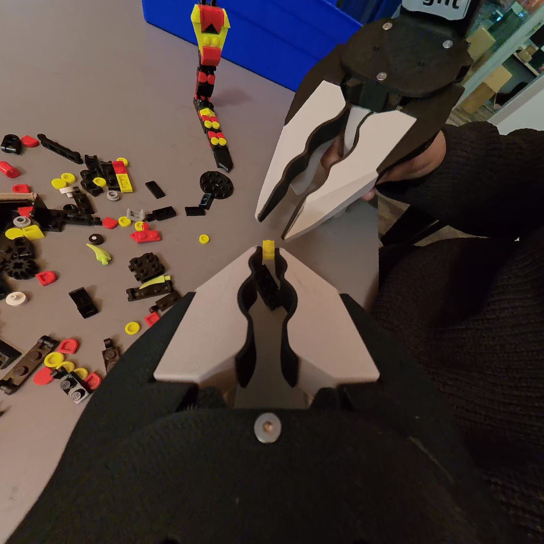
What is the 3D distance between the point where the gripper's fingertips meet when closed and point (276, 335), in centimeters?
7.3

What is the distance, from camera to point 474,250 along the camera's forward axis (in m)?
0.227

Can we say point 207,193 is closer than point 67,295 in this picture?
No

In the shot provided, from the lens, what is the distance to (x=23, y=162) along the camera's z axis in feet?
0.535

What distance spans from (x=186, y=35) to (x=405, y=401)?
43.9cm

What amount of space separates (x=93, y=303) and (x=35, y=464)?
8.1 centimetres

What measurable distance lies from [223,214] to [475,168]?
0.844 feet

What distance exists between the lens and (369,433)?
4.9 centimetres

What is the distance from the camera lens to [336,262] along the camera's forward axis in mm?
244

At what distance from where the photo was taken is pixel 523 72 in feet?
11.770

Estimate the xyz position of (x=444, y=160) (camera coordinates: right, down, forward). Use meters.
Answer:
(0.174, -0.112, 0.230)

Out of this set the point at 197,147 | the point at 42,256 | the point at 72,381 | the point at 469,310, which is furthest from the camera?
the point at 197,147

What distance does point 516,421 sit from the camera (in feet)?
0.432

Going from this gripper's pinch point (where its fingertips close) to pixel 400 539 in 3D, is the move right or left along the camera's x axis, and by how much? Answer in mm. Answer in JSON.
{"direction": "right", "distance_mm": 21}

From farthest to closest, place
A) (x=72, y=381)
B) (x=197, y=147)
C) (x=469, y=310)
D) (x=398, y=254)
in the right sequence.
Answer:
1. (x=398, y=254)
2. (x=197, y=147)
3. (x=469, y=310)
4. (x=72, y=381)

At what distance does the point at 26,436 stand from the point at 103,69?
309 millimetres

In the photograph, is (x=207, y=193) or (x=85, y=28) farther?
(x=85, y=28)

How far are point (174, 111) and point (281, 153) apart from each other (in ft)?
0.577

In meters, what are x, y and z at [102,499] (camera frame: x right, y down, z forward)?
(-0.030, 0.040, 0.041)

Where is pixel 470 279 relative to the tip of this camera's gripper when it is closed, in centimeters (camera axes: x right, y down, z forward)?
(17.7, 2.1, 5.1)

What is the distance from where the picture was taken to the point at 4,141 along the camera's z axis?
159 mm

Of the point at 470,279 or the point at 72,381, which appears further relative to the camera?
the point at 470,279

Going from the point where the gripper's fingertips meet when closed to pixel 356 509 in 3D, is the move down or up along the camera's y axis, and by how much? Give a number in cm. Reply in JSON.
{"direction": "down", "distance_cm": 5.6}

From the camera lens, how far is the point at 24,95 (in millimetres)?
184

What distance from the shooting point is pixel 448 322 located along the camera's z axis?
0.187m

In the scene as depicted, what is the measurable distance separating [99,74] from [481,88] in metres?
5.004

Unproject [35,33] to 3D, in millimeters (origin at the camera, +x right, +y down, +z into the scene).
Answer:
(-220, -222, 213)
